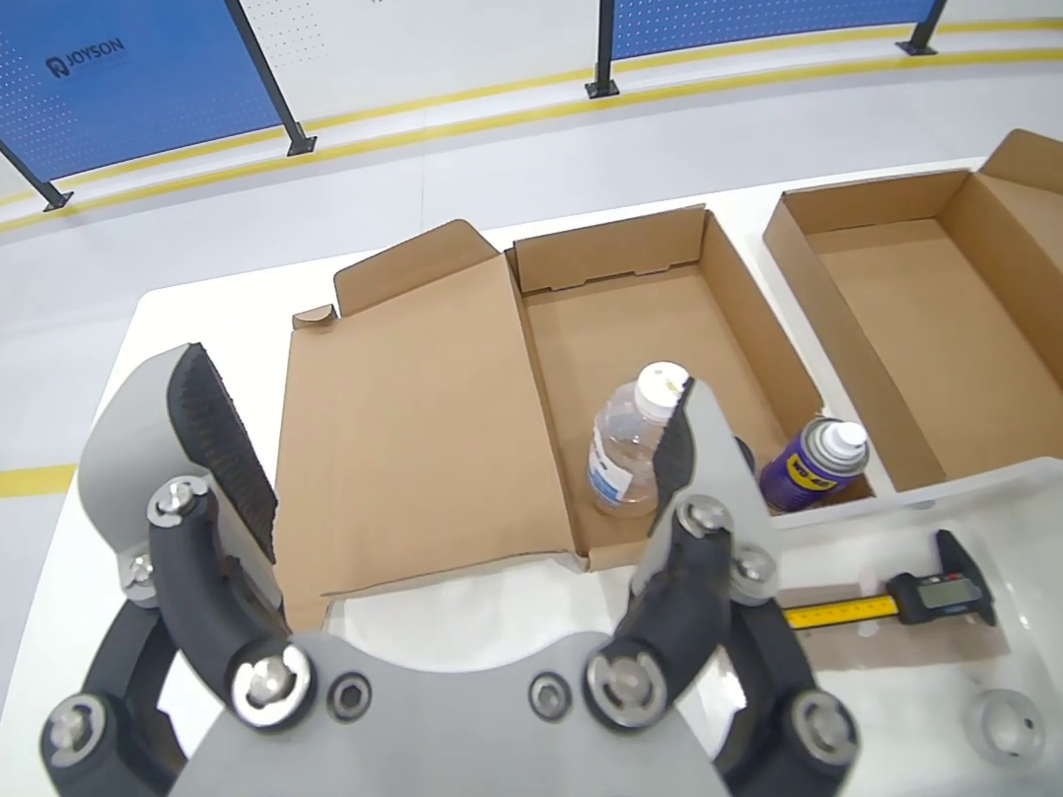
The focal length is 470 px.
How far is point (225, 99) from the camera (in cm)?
217.0
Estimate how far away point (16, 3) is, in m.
1.734
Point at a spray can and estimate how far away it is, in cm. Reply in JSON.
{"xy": [810, 461], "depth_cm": 31.7}
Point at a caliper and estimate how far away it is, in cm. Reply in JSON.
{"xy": [893, 602], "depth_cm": 32.9}
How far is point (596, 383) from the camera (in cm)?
47.3
